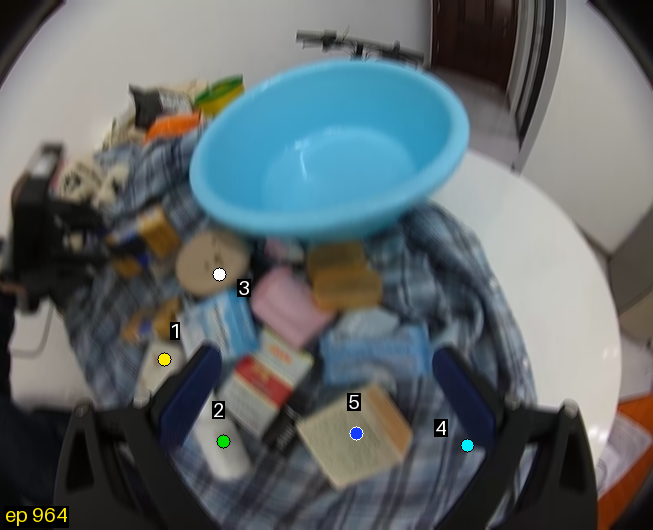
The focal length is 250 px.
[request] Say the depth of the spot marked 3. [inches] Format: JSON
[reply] {"value_in": 8.7}
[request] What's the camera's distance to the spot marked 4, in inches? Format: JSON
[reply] {"value_in": 5.9}
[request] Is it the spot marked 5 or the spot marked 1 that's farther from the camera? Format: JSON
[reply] {"value": "spot marked 1"}
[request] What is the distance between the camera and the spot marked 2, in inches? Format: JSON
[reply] {"value_in": 6.5}
